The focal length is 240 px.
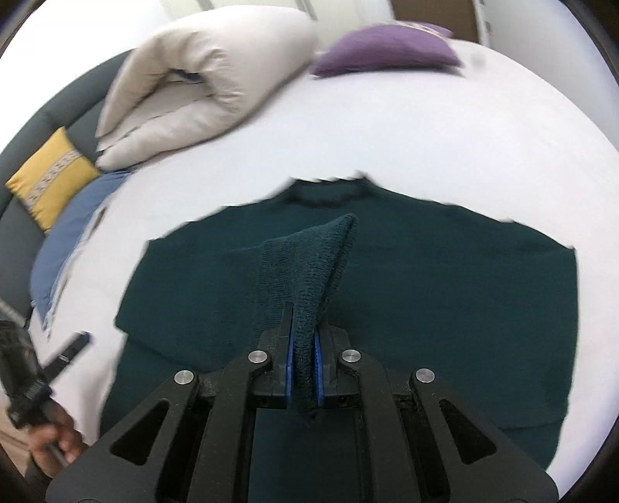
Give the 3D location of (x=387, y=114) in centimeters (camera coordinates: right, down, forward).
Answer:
(13.6, -22.5, 33.8)

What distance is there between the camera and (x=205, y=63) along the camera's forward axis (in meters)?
0.36

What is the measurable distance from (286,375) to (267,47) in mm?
693

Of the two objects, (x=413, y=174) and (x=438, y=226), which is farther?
(x=413, y=174)

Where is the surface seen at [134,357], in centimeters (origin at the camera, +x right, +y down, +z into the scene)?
(-20.7, 13.0, 21.3)

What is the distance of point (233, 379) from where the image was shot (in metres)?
0.06

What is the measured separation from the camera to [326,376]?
0.07 meters

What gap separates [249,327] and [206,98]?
1.900 ft

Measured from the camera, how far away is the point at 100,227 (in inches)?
21.53

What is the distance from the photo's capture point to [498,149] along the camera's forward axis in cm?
22.0

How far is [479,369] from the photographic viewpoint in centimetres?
10.8

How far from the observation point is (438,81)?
0.37 m

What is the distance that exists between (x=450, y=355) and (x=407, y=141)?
272 millimetres

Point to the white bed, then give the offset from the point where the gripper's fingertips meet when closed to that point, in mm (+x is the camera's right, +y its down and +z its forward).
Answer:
[387, 128], offset (121, -219, 185)

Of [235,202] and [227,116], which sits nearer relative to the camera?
[235,202]

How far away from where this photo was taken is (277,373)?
6.8 centimetres

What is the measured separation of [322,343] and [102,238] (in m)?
0.70

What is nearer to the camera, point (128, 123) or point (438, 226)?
point (438, 226)
